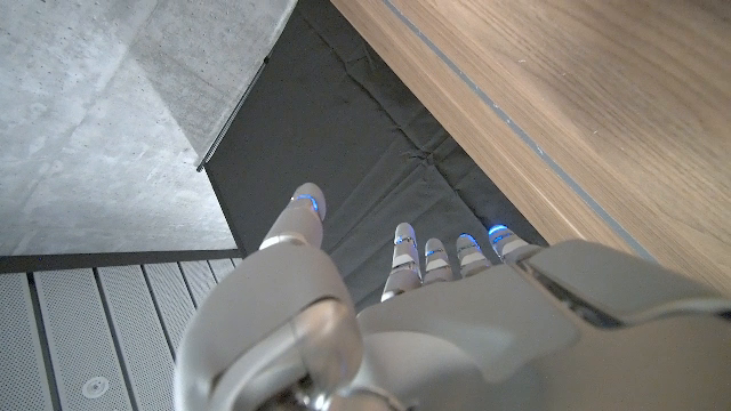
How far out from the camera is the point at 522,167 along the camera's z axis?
1.251ft

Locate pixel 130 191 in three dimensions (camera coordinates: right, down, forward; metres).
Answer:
(-1.034, -0.109, 1.109)

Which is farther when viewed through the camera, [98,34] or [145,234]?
[145,234]

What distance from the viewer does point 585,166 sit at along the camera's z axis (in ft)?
0.829

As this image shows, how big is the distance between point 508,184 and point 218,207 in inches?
60.75

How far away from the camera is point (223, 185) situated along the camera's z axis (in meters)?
1.131

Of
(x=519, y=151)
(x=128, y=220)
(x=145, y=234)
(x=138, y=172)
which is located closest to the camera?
(x=519, y=151)

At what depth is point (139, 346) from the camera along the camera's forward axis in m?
1.166

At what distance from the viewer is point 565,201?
1.109 ft

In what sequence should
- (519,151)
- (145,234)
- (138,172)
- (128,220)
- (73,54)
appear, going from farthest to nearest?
(145,234) > (128,220) > (138,172) > (73,54) > (519,151)

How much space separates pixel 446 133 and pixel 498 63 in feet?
1.413

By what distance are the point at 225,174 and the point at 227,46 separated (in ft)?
1.518

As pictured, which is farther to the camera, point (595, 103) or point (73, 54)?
point (73, 54)

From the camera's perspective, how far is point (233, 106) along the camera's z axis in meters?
1.109

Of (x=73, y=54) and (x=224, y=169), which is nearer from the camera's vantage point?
(x=73, y=54)

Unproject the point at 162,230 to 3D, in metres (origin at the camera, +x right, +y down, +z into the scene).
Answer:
(-1.115, 0.059, 1.383)

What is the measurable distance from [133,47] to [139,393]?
1223 mm

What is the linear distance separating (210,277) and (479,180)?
1.723 meters

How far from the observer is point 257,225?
1.011m

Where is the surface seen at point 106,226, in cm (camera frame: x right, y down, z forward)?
(-119.9, 3.6, 116.7)

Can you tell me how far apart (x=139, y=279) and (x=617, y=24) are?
6.027 feet

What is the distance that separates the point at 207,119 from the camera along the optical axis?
1.079m

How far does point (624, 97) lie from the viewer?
0.554 feet
